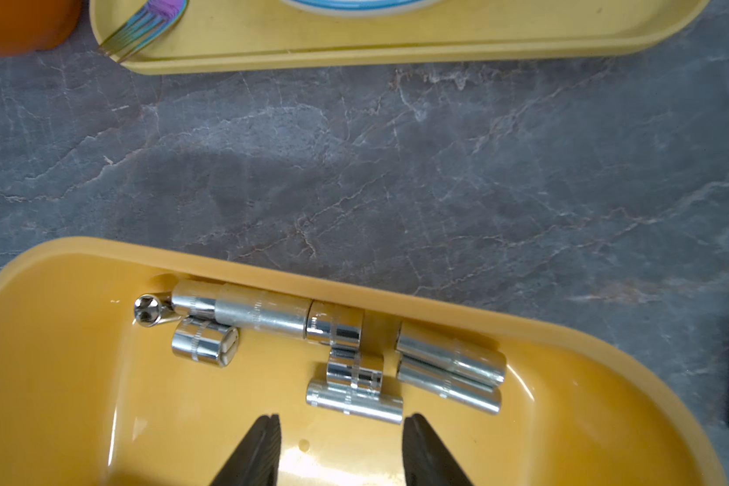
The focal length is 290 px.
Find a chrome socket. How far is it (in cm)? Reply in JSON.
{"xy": [420, 375], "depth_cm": 13.4}
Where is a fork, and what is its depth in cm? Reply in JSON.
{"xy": [145, 19], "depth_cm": 16.9}
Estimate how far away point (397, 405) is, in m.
0.140
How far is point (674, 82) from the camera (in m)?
0.138
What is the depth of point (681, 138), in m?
0.136
